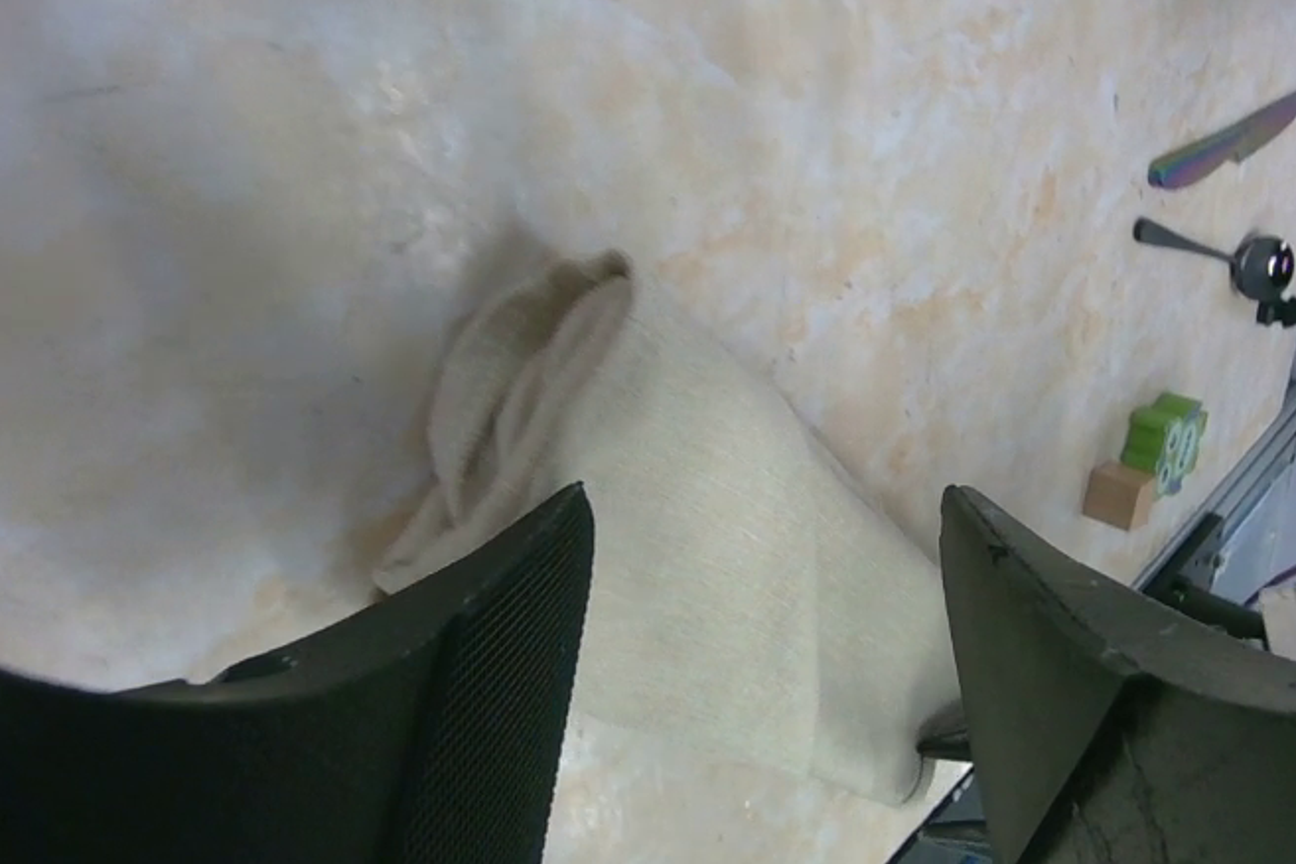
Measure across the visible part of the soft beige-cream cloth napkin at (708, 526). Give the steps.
Actual size ≈ 8.1 cm
Endpoints: (591, 717), (785, 403)
Size in the image = √((785 − 591)² + (717 − 403)²) = 369 px
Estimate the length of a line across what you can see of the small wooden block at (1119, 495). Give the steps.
Actual size ≈ 3.1 cm
Endpoints: (1087, 484), (1150, 506)
Size in the image = √((1150 − 1087)² + (506 − 484)²) = 67 px
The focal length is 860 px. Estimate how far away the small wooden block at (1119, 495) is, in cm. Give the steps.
Depth = focal length × actual size / size in the image = 860 × 3.1 / 67 = 39.8 cm
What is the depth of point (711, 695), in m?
0.207
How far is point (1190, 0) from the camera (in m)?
0.357
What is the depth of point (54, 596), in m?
0.128
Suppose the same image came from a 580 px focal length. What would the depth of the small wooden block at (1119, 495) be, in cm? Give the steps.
Depth = focal length × actual size / size in the image = 580 × 3.1 / 67 = 26.8 cm
